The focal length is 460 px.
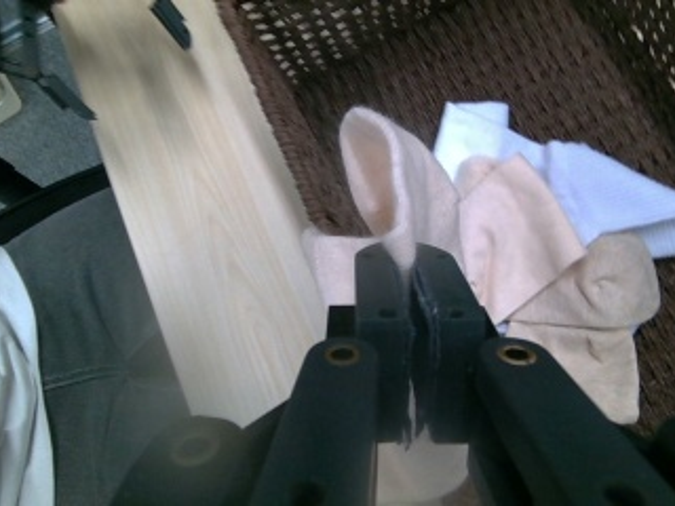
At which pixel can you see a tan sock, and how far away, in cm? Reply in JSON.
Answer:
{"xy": [604, 285], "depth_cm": 27.5}

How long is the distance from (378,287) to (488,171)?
24.6 cm

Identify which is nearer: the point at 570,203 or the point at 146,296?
the point at 570,203

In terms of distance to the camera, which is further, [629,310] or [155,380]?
[155,380]

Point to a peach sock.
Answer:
(387, 190)

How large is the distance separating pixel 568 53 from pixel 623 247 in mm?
159

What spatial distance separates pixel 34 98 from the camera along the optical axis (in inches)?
48.98

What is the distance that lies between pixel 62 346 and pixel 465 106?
1.406ft

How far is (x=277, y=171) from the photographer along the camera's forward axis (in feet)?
1.218

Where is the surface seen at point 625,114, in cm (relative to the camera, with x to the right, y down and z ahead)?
(21.0, -10.1, 32.2)

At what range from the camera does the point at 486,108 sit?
331 mm

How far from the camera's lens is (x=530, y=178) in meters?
0.295

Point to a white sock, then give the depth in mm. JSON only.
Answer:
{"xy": [589, 184], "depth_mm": 298}

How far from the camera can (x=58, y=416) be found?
43.3 centimetres

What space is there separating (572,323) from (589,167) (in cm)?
10.6

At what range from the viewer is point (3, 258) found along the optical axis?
0.486 meters

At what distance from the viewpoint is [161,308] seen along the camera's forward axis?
0.369m

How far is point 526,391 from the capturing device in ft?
0.204

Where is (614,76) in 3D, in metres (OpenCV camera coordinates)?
(0.206, -0.131, 0.328)

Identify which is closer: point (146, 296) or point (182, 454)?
point (182, 454)
